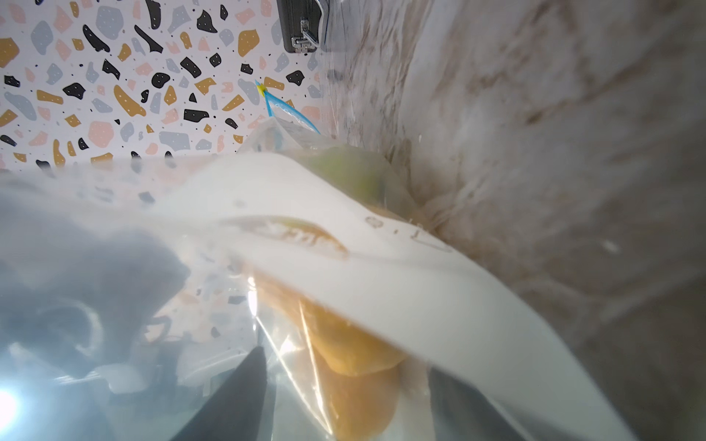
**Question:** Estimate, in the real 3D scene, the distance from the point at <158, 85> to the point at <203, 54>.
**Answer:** 12.8cm

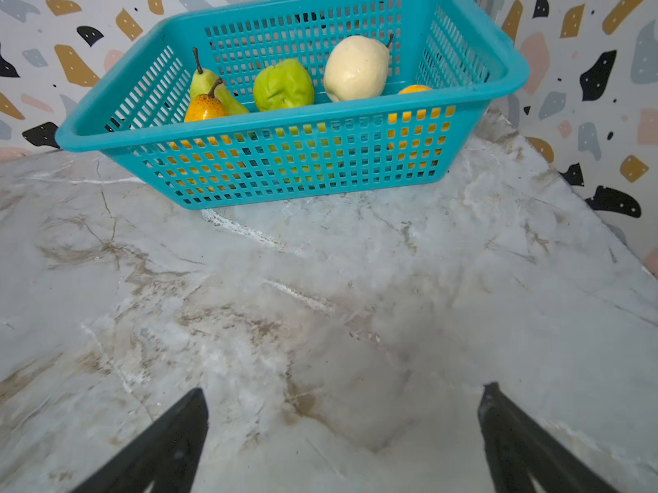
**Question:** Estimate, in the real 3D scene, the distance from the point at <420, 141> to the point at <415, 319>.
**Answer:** 13.3cm

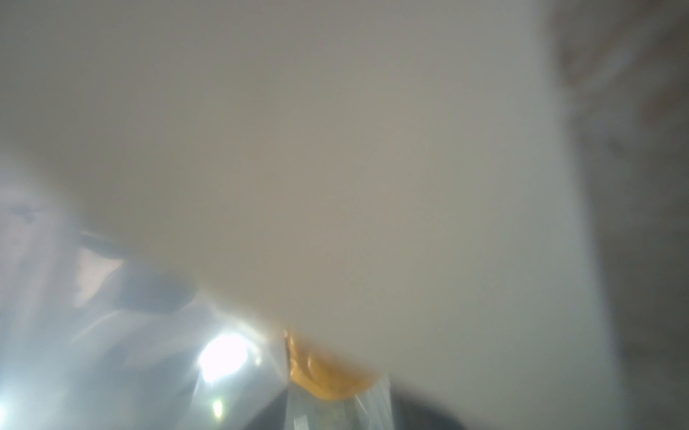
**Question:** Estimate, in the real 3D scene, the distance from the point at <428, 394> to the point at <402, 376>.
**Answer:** 1.3cm

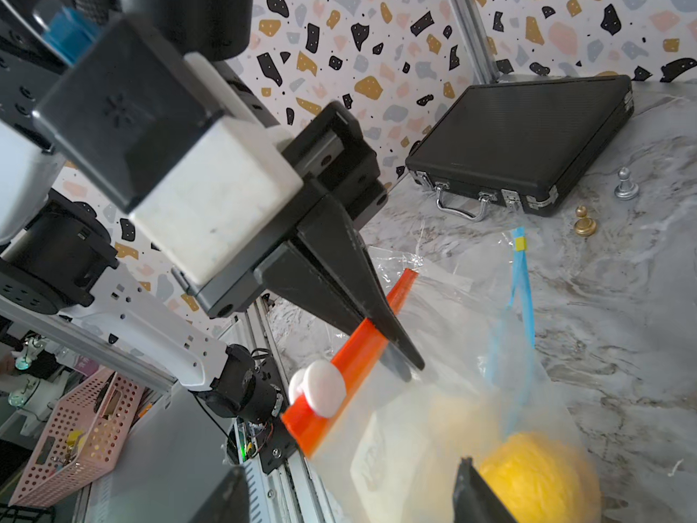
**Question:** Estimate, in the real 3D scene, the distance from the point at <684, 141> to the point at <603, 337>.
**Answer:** 28.2cm

